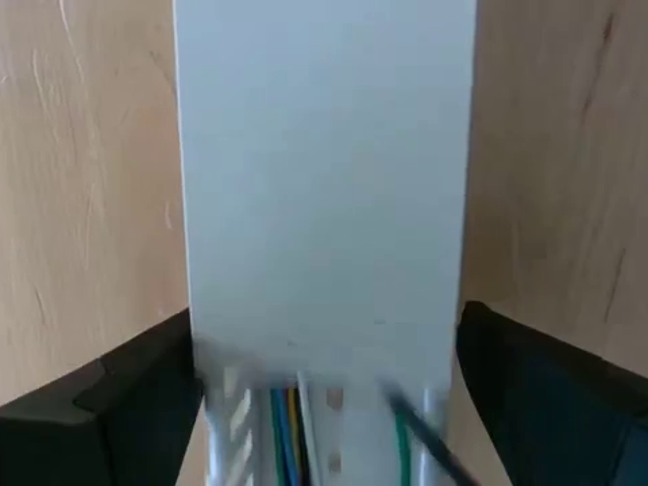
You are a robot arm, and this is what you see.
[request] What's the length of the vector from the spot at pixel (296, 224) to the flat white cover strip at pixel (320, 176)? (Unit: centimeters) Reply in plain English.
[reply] A straight line from the spot at pixel (296, 224) to the flat white cover strip at pixel (320, 176) would be 1.0 cm long.
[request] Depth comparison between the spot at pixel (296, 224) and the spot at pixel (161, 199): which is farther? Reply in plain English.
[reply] Measured from the camera, the farther of the spot at pixel (296, 224) and the spot at pixel (161, 199) is the spot at pixel (161, 199).
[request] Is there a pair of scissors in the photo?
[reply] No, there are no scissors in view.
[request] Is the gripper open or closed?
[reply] Open, fingers apart
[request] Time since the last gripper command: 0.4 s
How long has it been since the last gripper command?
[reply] 0.4 s
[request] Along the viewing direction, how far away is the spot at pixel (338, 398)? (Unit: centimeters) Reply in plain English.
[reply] Judging by eye, the spot at pixel (338, 398) is 8.5 cm from the camera.
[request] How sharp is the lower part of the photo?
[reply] Somewhat blurry
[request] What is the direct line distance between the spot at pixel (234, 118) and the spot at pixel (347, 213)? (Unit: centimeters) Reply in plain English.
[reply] In the real scene, the spot at pixel (234, 118) and the spot at pixel (347, 213) are separated by 2.6 cm, point to point.
